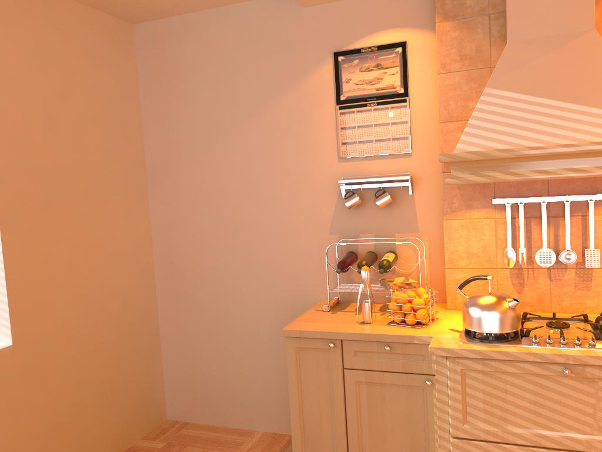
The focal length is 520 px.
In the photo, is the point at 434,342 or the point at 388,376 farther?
the point at 388,376

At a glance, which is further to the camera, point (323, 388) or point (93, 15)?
point (93, 15)

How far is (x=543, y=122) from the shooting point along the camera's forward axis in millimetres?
2101

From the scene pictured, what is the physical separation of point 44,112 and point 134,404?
1.86 meters

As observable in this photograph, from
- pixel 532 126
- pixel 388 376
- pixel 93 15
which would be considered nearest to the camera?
pixel 532 126

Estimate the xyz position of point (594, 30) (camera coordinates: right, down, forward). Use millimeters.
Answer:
(1225, -813, 2175)

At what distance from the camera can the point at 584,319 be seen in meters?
2.37

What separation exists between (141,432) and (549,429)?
249 centimetres

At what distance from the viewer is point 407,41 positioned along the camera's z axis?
2835mm

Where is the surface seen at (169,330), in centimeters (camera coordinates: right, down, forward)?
(-91, 72, 358)

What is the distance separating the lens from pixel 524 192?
2565 millimetres

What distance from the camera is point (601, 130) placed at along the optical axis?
79.1 inches

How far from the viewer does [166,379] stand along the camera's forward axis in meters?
3.63

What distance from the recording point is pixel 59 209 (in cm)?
282

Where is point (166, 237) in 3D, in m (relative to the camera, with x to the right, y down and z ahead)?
(-0.91, 0.08, 3.51)

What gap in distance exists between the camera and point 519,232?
2.59 meters

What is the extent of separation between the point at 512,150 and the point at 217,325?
7.15ft

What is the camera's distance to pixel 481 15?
8.38 feet

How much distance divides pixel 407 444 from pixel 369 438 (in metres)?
0.18

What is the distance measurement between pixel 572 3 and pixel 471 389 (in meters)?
1.67

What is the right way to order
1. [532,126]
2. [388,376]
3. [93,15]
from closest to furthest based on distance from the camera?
1. [532,126]
2. [388,376]
3. [93,15]

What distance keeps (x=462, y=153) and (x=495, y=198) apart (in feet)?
1.87

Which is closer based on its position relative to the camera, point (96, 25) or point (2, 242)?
point (2, 242)
